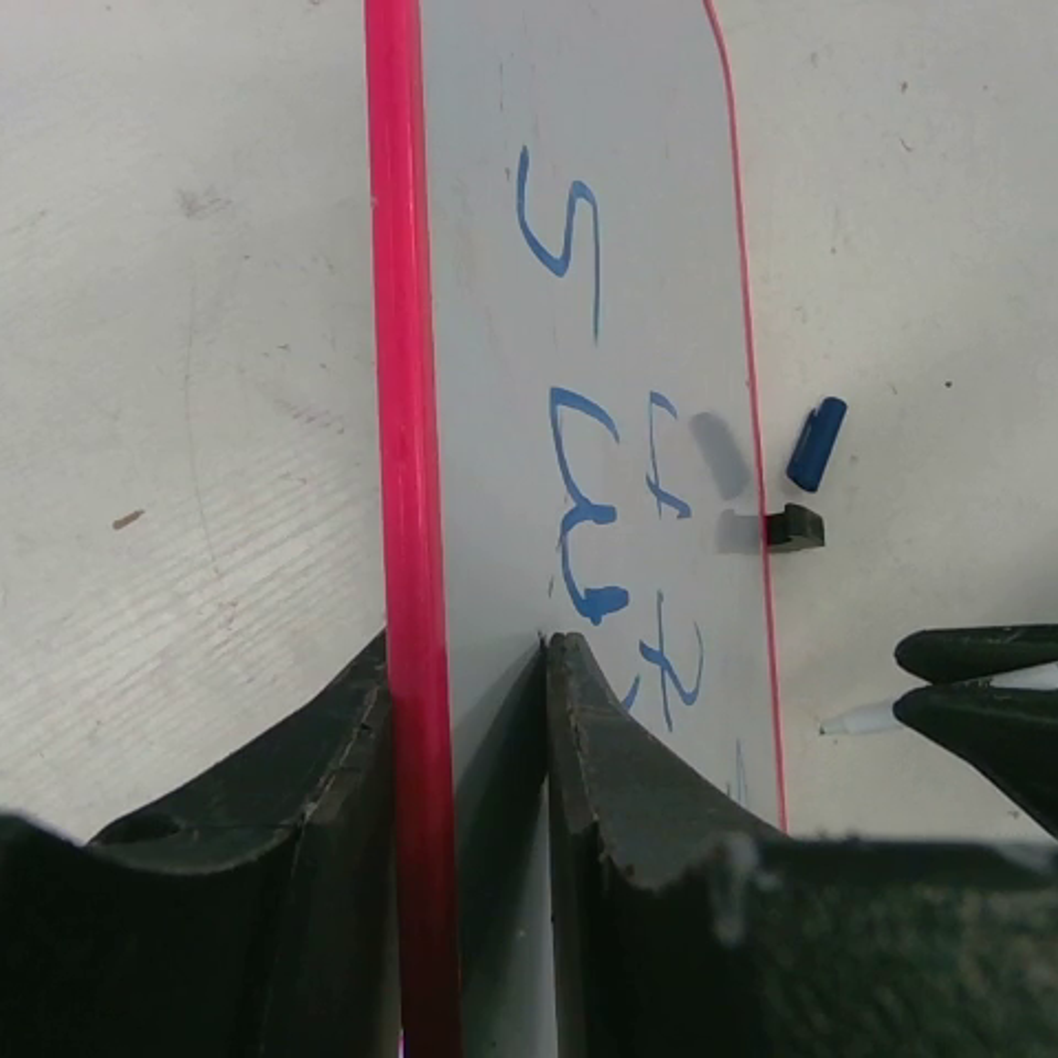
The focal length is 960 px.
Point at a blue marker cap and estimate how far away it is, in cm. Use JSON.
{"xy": [810, 461], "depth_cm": 41.0}
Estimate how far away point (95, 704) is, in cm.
35.2
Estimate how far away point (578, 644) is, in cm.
13.7
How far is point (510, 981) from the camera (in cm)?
12.3
